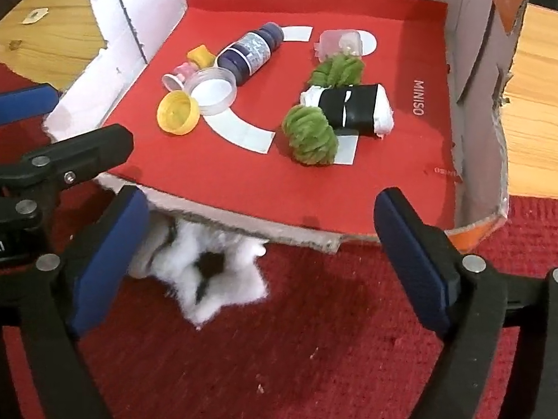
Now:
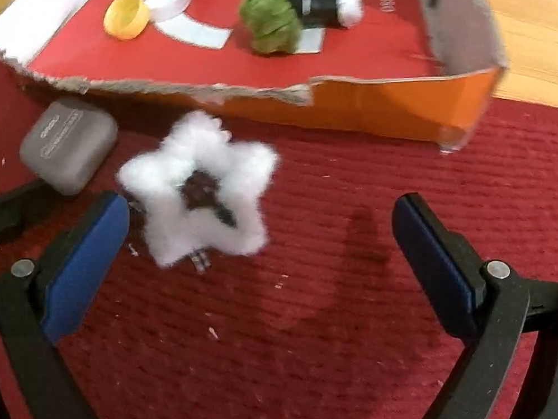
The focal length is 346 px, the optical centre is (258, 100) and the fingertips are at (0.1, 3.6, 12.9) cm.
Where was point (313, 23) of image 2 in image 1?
[349, 132]
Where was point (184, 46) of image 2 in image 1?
[232, 147]
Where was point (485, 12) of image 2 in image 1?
[501, 151]
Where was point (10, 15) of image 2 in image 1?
[65, 105]
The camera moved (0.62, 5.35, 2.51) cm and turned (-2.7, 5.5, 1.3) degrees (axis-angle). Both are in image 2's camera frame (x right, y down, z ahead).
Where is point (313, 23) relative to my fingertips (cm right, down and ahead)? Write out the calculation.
Same point in image 1: (349, 132)
Lens distortion: small
With the camera's turn undone = (349, 132) rotated by (2.7, -5.5, -1.3) degrees = (315, 113)
Disparity in y = 113 - 23 = 90 px
Pixels from centre = 113 - 100 = 13 px
Depth = (focal length · move down - pixels from centre · move ahead) / disparity = (346 · 5.35 - 13 · 2.51) / 90 = (1851.1 - 32.63) / 90 = 1818.47 / 90 = 20.2 cm
Right of the camera = (x - centre x) · depth / focal length = (313 - 258) · 20.2 / 346 = 3.2 cm
Down from the camera = (y - centre y) · depth / focal length = (23 - 100) · 20.2 / 346 = -4.5 cm
Offset = (right, down, depth) - fingertips = (3.2, -4.5, 20.2) - (0.1, 3.6, 12.9) = (3.1, -8.1, 7.3) cm
Is that point where the fingertips would close? no
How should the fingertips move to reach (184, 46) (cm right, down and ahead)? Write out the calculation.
Same point in image 1: (232, 147)
Lens distortion: small
With the camera's turn undone = (232, 147) rotated by (2.7, -5.5, -1.3) degrees = (199, 132)
Disparity in y = 132 - 46 = 86 px
Pixels from centre = 132 - 100 = 32 px
Depth = (focal length · move down - pixels from centre · move ahead) / disparity = (346 · 5.35 - 32 · 2.51) / 86 = (1851.1 - 80.32) / 86 = 1770.78 / 86 = 20.6 cm
Right of the camera = (x - centre x) · depth / focal length = (184 - 258) · 20.6 / 346 = -4.4 cm
Down from the camera = (y - centre y) · depth / focal length = (46 - 100) · 20.6 / 346 = -3.2 cm
Offset = (right, down, depth) - fingertips = (-4.4, -3.2, 20.6) - (0.1, 3.6, 12.9) = (-4.5, -6.8, 7.7) cm
Is that point where the fingertips would close? no
